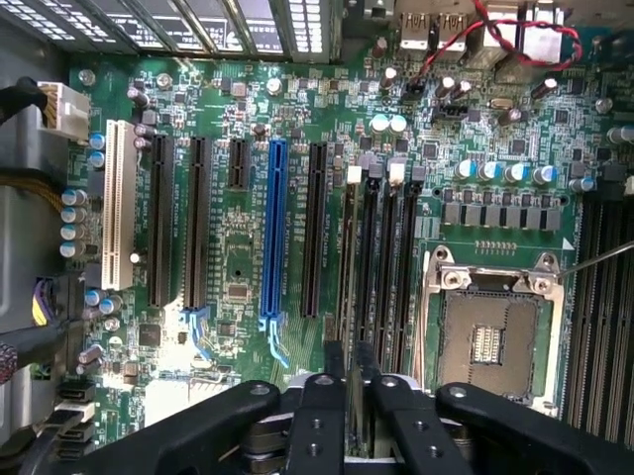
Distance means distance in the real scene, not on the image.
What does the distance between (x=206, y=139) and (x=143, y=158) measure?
0.038m

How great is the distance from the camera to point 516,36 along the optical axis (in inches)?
6.70

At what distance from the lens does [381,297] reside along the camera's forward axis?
0.203 m

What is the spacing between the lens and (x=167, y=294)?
0.207 m

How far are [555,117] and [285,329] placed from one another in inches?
7.02

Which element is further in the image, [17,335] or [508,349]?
[508,349]

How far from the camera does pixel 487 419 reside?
0.294 feet

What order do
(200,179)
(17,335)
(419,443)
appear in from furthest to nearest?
(200,179)
(17,335)
(419,443)

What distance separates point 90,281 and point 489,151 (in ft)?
0.719

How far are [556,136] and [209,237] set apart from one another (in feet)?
0.617

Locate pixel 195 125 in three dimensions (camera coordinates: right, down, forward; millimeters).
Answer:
(-63, -61, 204)

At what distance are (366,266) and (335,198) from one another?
0.039m

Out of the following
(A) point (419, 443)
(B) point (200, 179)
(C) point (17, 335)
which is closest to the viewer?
(A) point (419, 443)

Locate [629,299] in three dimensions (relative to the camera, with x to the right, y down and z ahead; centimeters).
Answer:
(16.4, 3.0, 20.2)

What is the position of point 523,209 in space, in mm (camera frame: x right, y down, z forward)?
(105, -17, 196)

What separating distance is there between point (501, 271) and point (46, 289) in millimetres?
223

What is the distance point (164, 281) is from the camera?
20.3cm

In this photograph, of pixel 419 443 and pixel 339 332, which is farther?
pixel 339 332

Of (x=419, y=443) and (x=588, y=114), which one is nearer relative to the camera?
(x=419, y=443)

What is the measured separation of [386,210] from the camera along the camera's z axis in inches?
7.89

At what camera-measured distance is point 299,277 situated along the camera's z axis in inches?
8.13

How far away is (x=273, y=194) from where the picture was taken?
7.82 inches

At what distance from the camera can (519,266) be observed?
20.3 cm
